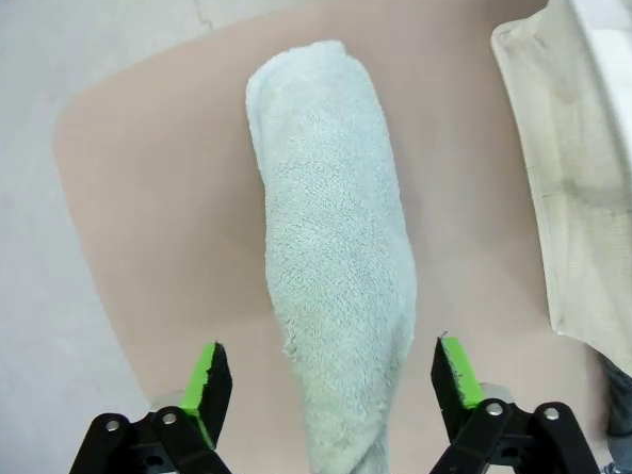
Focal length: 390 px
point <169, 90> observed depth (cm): 27
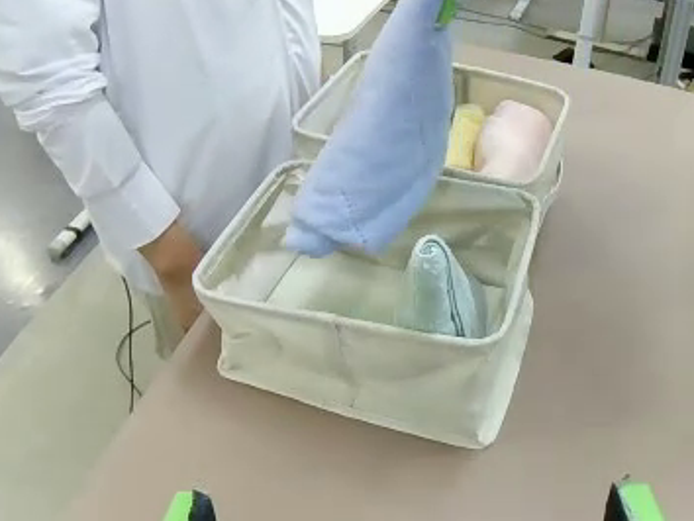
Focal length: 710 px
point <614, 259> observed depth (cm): 80
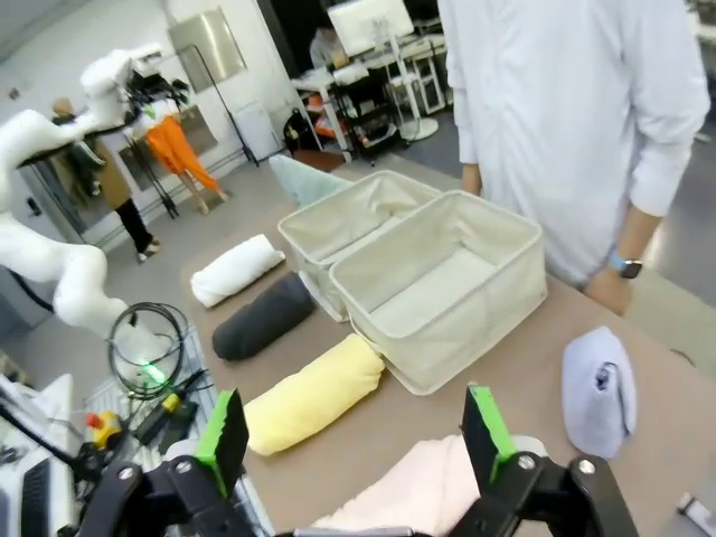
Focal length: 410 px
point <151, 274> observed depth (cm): 303
